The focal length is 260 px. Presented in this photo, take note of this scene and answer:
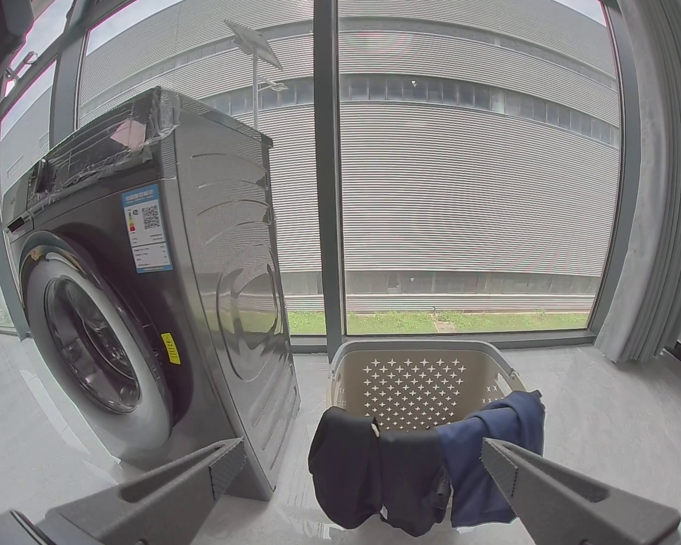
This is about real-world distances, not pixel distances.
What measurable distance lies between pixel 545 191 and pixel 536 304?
0.565 metres

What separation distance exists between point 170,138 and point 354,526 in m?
0.667

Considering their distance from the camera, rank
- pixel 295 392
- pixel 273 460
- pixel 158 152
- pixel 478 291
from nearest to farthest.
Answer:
pixel 158 152 < pixel 273 460 < pixel 295 392 < pixel 478 291

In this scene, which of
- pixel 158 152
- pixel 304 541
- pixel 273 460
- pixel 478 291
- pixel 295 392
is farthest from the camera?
pixel 478 291

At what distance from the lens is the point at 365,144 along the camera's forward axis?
980 mm

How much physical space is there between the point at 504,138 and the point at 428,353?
3.191ft

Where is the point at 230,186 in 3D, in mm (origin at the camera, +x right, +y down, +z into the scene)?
(-196, -158, 440)

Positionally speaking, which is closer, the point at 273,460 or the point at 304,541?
the point at 304,541

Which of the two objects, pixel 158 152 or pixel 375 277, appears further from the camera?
pixel 375 277

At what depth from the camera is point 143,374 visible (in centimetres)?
31.9

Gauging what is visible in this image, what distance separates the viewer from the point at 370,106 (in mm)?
934

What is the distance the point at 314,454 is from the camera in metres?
0.365

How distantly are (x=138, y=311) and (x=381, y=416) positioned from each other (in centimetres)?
62.4

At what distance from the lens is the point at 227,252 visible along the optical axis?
427 millimetres

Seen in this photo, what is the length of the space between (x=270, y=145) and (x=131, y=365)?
0.576m

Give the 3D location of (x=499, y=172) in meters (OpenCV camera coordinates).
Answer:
(0.662, -0.447, 0.959)

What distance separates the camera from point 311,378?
3.218ft

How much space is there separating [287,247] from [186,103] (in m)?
0.813

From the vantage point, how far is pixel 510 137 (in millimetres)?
910

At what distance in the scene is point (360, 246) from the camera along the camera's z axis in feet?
3.598

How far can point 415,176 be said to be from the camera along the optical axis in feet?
3.282

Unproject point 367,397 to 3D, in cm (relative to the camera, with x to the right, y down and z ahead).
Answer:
(6.9, 32.7, 61.8)

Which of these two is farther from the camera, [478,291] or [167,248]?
[478,291]
